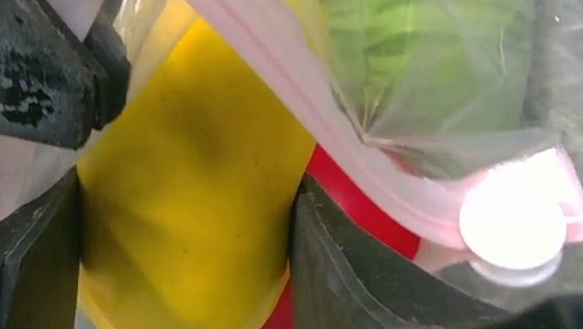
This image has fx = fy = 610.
Estimate the camera's range to the spot at column 320, row 222. Reply in plain English. The depth is 110 millimetres.
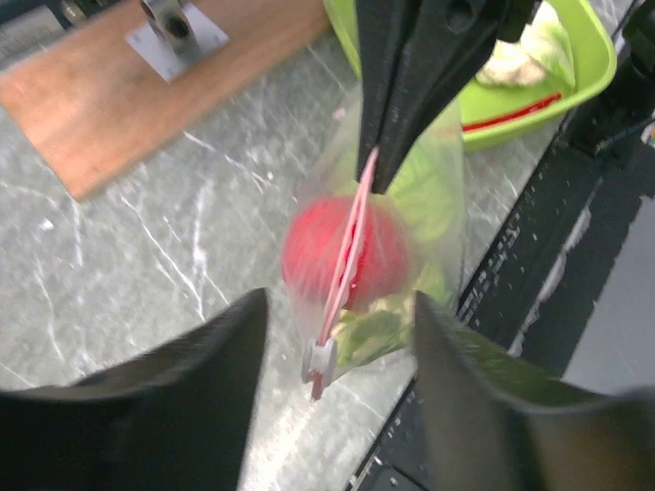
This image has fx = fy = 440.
Estimate the camera's range to the spot at column 395, row 425. Reply in plain English. The depth is 418 millimetres.
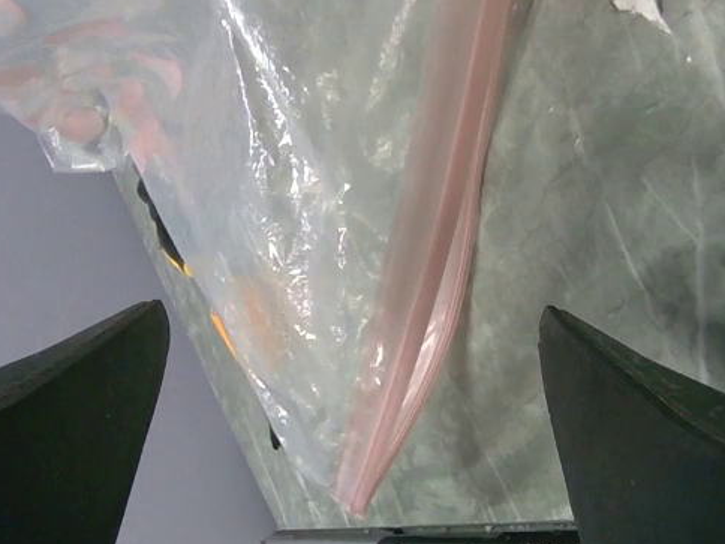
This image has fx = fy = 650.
Estimate the camera's range to the spot at column 378, row 210. Reply in plain English. The depth is 235 millimetres.
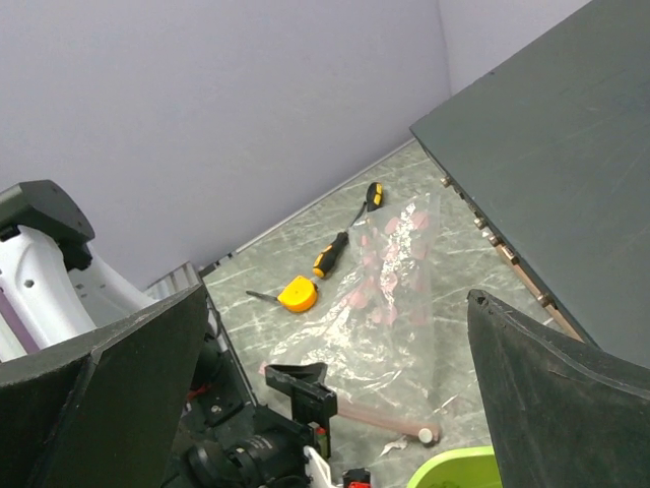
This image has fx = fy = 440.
Estimate the camera's range to the spot at column 133, row 192. Reply in plain English. The depth is 817 millimetres.
